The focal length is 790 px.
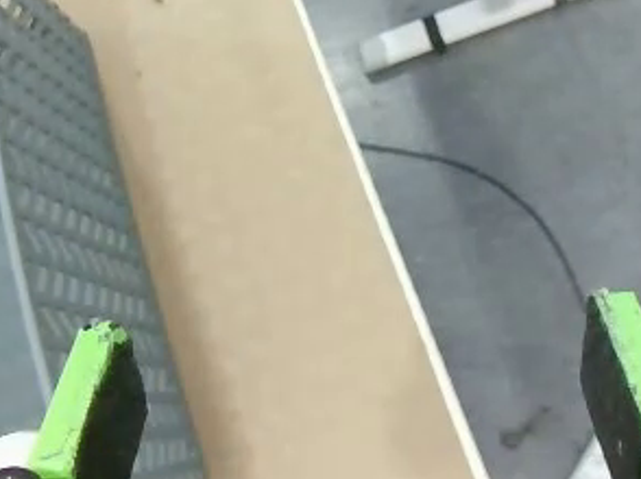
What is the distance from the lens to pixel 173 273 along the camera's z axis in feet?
1.276

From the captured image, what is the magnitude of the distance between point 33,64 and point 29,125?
41 mm

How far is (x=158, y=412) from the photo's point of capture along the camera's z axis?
0.337 meters

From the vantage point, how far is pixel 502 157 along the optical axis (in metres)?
1.272

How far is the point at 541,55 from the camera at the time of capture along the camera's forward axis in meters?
1.286

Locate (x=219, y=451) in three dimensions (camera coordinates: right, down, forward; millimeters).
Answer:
(-48, 101, 365)

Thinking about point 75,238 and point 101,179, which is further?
point 101,179

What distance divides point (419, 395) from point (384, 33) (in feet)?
3.610

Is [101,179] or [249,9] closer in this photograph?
[101,179]

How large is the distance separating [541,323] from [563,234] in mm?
147

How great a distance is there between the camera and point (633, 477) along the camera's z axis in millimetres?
100

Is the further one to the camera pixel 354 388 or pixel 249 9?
pixel 249 9

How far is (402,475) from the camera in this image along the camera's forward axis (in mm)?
340

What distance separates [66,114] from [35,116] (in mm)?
35

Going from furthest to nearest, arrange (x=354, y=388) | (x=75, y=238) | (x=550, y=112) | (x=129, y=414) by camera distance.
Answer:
(x=550, y=112), (x=354, y=388), (x=75, y=238), (x=129, y=414)

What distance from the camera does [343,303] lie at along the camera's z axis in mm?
363

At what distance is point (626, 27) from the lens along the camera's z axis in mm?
1254

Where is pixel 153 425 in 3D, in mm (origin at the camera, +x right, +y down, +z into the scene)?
(-71, 79, 326)

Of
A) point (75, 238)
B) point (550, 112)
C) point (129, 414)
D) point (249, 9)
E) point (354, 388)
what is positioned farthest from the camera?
point (550, 112)

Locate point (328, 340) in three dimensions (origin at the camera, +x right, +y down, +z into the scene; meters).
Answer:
(0.003, 0.046, 0.362)

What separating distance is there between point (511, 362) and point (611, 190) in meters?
0.319

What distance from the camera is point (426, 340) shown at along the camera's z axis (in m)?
0.350

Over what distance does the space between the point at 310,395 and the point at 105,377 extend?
243mm
